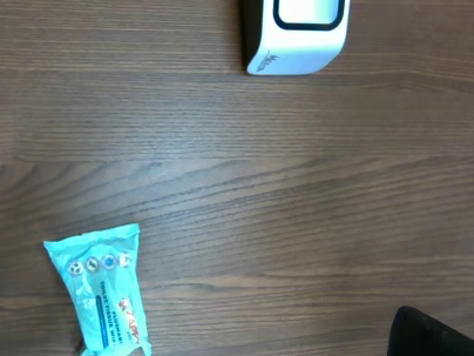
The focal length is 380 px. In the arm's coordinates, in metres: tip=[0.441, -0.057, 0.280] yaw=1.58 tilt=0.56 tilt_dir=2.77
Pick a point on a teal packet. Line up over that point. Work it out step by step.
Teal packet: at (94, 256)
Going straight down, the gripper lands at: (117, 245)
Offset right in the image ≈ -0.021 m
Offset up in the image ≈ -0.011 m
Image right, in the arm's axes = (cos(yaw), sin(yaw)) = (cos(1.58), sin(1.58)) = (-0.009, 1.000)
Image up, in the arm's axes = (-sin(yaw), cos(yaw)) = (-1.000, -0.009)
Move = offset right · image right + offset up · image up = -0.021 · (-0.009, 1.000) + (-0.011) · (-1.000, -0.009) = (0.011, -0.021) m
New position = tip + move = (0.441, -0.057) + (0.011, -0.021) = (0.452, -0.078) m
Distance to move = √(0.011² + (-0.021)²) = 0.024 m
Lined up before the move (within 0.02 m)? 0.024 ≥ 0.02, so no
